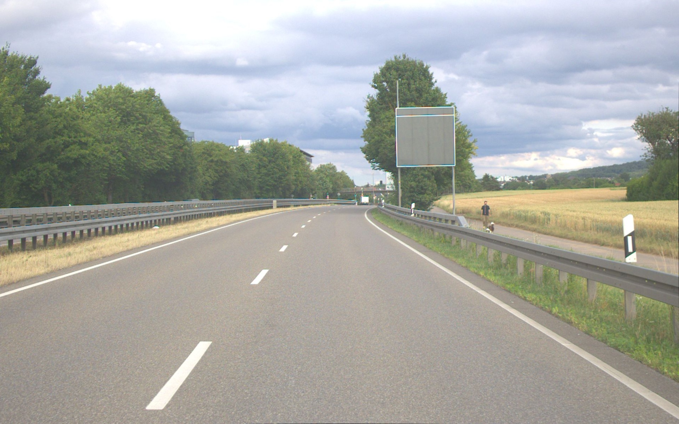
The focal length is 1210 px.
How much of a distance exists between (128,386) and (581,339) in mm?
5218

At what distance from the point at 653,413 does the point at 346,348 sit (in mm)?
4099

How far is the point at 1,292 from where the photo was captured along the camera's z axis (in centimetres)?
1796

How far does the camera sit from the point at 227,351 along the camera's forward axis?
11.5 m

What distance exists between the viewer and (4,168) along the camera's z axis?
233ft

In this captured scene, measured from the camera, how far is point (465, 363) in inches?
424

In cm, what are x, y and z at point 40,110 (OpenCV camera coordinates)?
(-1849, -600, 7545)

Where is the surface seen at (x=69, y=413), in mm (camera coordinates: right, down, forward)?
(-1804, 1382, 8177)

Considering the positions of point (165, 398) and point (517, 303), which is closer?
point (165, 398)

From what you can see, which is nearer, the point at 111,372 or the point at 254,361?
the point at 111,372

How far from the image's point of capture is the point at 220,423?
788 cm

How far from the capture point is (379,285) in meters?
19.8

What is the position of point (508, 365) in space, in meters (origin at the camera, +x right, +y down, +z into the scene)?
(1.49, 1.37, 10.58)

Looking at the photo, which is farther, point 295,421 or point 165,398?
point 165,398

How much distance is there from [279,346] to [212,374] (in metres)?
1.94

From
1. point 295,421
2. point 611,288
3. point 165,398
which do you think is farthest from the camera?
point 611,288

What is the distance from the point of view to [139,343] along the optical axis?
12.0 metres

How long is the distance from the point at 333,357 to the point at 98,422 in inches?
141

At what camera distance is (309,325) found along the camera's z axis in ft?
45.1

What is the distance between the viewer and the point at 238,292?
1827 centimetres

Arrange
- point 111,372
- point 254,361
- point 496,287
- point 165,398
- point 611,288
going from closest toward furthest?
1. point 165,398
2. point 111,372
3. point 254,361
4. point 611,288
5. point 496,287

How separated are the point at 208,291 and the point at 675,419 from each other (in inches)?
436

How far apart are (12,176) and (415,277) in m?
57.7
